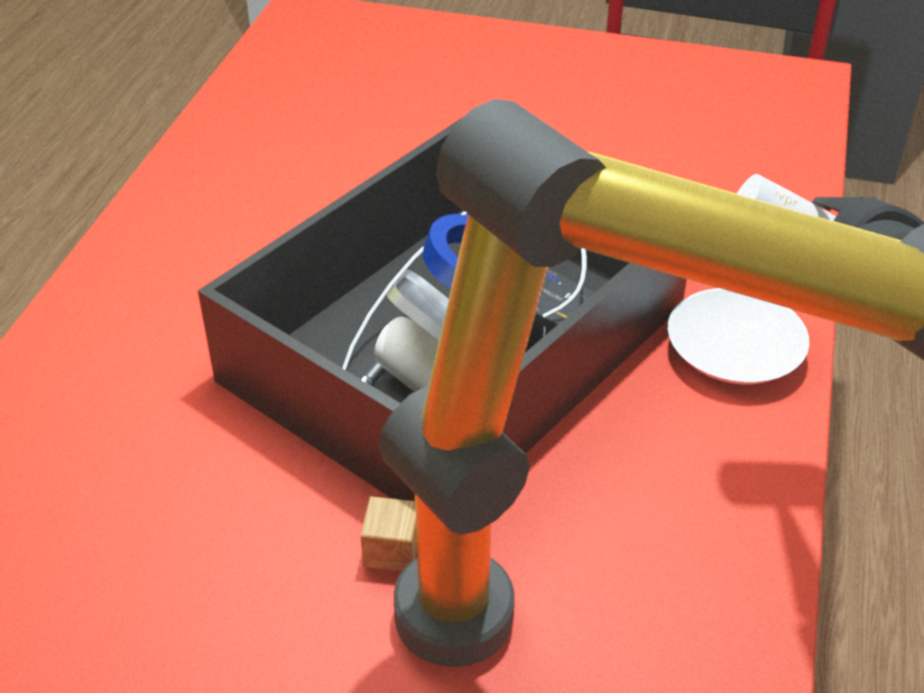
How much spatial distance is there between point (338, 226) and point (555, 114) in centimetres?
45.4

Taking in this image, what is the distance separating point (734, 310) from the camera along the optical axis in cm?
130.5

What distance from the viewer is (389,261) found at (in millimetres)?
1376

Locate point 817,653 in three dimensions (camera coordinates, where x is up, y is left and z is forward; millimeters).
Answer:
(-472, -545, 1899)

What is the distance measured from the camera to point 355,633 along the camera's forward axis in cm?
102.4

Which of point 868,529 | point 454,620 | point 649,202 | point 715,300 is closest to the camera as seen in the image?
point 649,202

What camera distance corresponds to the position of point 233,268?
118.5 centimetres

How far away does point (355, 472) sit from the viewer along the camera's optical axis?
1148 millimetres

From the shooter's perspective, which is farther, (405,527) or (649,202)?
(405,527)

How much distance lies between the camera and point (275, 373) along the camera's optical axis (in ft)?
3.76

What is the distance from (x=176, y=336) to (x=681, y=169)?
2.118ft

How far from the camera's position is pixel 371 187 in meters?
1.29

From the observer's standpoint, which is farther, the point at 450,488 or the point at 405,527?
the point at 405,527

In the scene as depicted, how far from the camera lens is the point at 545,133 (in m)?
0.75

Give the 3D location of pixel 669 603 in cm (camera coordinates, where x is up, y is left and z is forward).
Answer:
(-21.7, -17.5, 104.7)

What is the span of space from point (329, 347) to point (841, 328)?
1471mm

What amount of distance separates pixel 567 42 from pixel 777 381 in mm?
703
